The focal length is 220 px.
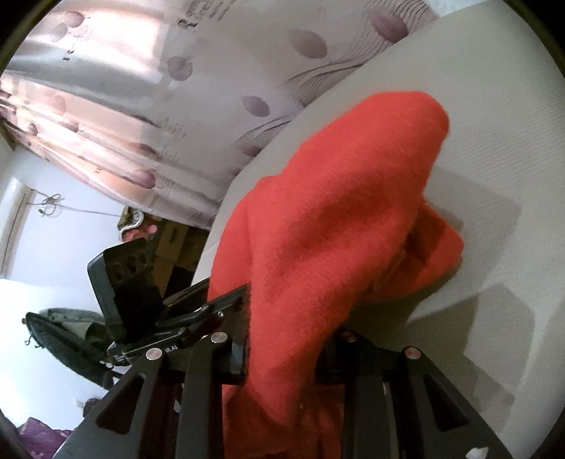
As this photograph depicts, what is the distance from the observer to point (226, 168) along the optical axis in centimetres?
73.3

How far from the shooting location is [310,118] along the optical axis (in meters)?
0.383

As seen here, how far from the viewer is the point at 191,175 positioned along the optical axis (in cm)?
80.1

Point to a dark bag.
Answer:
(64, 328)

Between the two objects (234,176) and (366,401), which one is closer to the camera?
(366,401)

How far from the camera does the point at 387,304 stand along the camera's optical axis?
12.7 centimetres

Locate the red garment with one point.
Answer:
[335, 197]

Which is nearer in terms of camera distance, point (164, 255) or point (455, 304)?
point (455, 304)

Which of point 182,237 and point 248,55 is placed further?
point 182,237

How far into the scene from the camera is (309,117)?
0.389m

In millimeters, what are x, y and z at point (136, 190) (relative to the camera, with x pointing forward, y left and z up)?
(982, 791, 263)

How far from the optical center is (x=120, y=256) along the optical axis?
163 mm

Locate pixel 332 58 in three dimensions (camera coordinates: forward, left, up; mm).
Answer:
(298, -97, 338)

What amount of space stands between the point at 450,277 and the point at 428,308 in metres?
0.022

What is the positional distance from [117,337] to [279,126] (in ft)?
1.867

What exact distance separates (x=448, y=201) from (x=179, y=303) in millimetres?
262

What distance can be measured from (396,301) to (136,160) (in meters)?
0.979

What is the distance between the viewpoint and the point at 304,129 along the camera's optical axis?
1.259 feet

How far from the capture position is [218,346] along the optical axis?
7.8 centimetres
